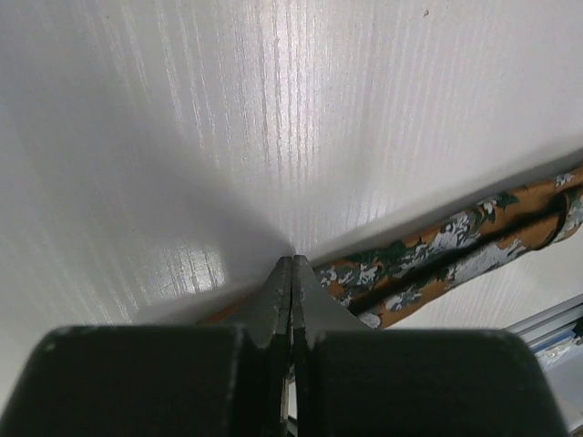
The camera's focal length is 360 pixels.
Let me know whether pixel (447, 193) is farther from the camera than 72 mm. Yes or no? Yes
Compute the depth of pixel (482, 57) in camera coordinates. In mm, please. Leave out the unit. 134
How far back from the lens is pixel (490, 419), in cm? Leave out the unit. 2.9
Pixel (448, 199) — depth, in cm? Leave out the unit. 17.1
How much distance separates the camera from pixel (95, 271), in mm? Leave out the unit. 119
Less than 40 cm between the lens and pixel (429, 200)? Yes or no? Yes
